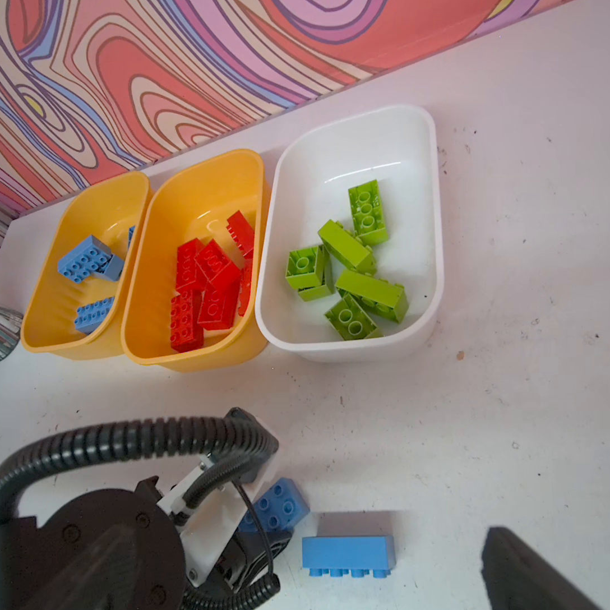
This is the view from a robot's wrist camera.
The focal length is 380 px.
For this frame, decide whether the end effector is aligned with the white container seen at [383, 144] to within 5 centimetres. -> No.
The red lego seen at [188, 338] within 23 centimetres of the fingers' ends? -> No.
I'm teleoperating. How do I nudge the gripper in its own frame to get to the blue brick seen at [338, 555]? Spell it out. -> Right: three centimetres / down: seventeen centimetres / forward: eleven centimetres.
In gripper-forward terms, how far away is the white container from the tips? Spell it out. -> Thirty-nine centimetres.
